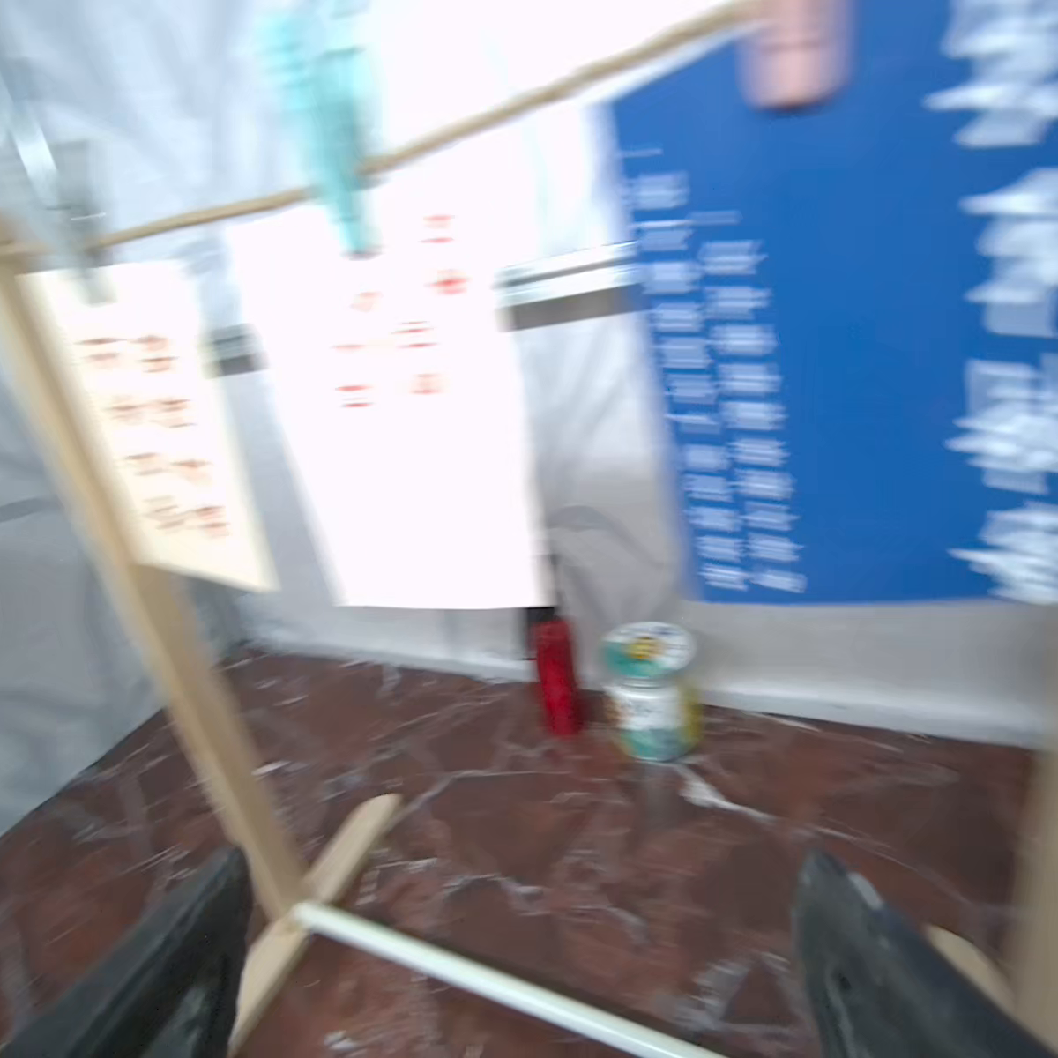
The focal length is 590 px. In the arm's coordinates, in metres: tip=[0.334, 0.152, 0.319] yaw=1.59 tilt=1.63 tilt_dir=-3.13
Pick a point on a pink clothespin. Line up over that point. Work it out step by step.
Pink clothespin: pixel (797, 46)
Spot straight below the gripper: below the picture
Offset right in the picture ≈ 0.081 m
Offset up in the picture ≈ 0.083 m
Picture right, in the arm's axes = (cos(yaw), sin(yaw)) = (cos(1.59), sin(1.59)) = (-0.019, 1.000)
Picture up, in the arm's axes = (-sin(yaw), cos(yaw)) = (-1.000, -0.019)
Move = offset right × picture right + offset up × picture up = 0.081 × (-0.019, 1.000) + 0.083 × (-1.000, -0.019) = (-0.085, 0.079) m
Goal = tip + move = (0.334, 0.152) + (-0.085, 0.079) = (0.249, 0.231) m
Distance to move = √((-0.085)² + 0.079²) = 0.116 m
Lined up before the move (within 0.02 m)? 0.116 ≥ 0.02, so no
